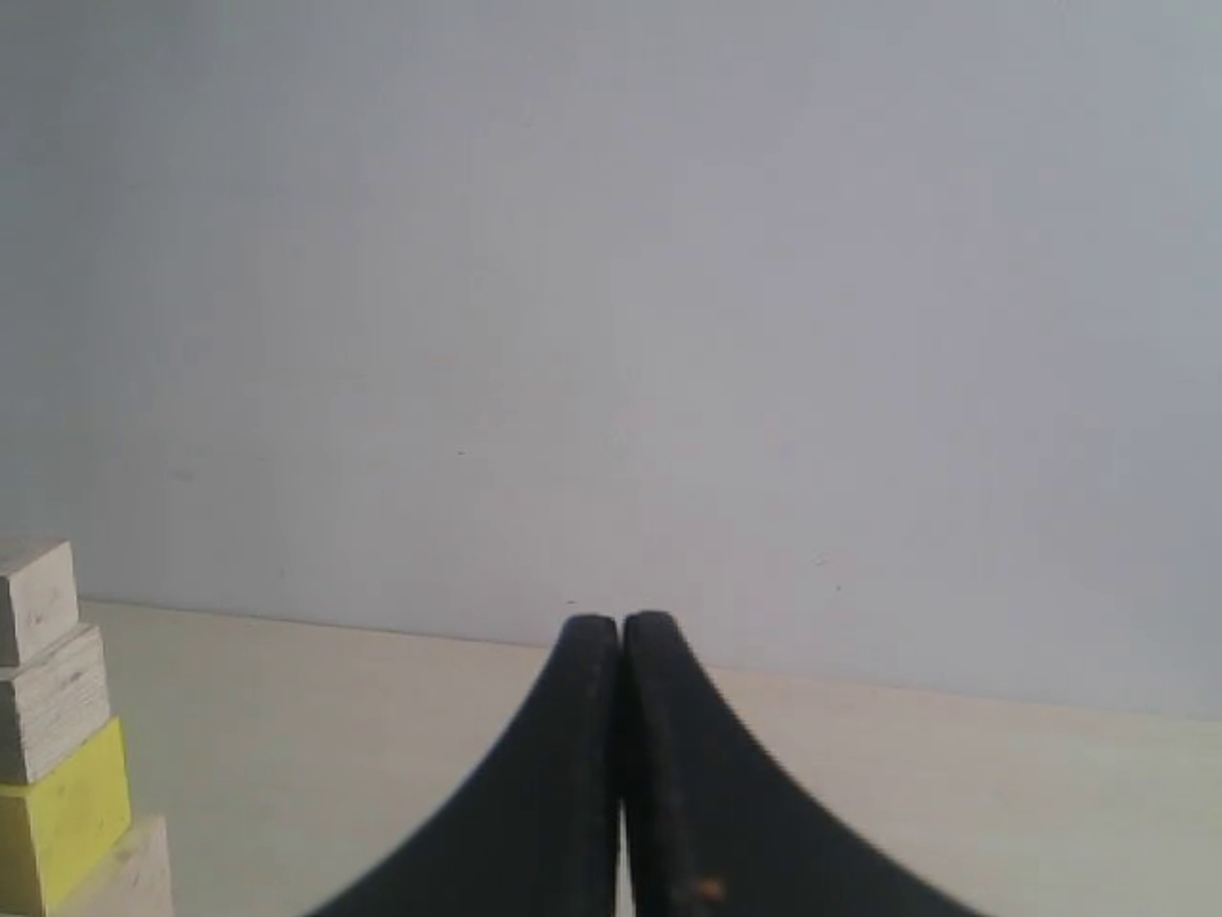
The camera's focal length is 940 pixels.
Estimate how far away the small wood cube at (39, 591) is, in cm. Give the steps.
Real size ~ 4.6 cm
Edges: (39, 541), (39, 652)
Size in the image = 652 - 541 = 111 px
Distance = focal length * real size / size in the image = 940 * 4.6 / 111 = 39.0 cm
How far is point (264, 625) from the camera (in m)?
0.81
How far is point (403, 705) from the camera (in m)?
0.70
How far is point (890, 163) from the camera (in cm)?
64.9
